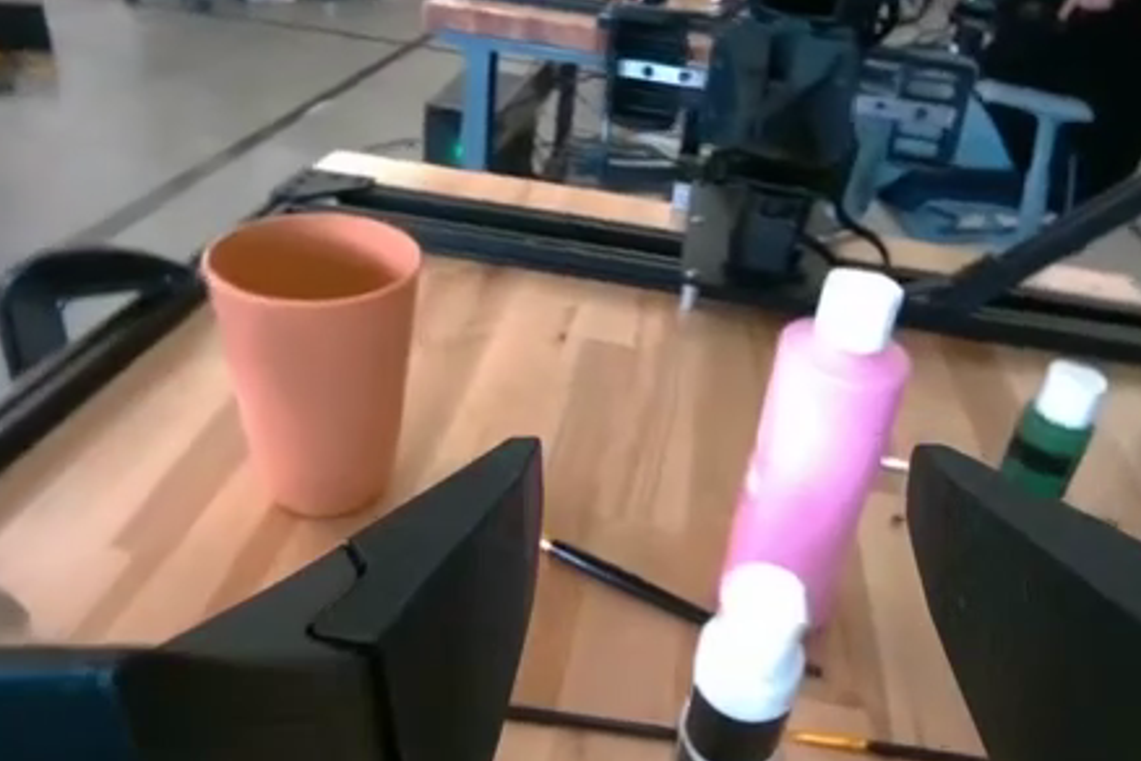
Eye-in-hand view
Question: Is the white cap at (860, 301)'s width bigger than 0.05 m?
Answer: no

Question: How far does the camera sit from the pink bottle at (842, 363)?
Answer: 0.302 m

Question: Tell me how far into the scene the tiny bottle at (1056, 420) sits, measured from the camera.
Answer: 0.402 m

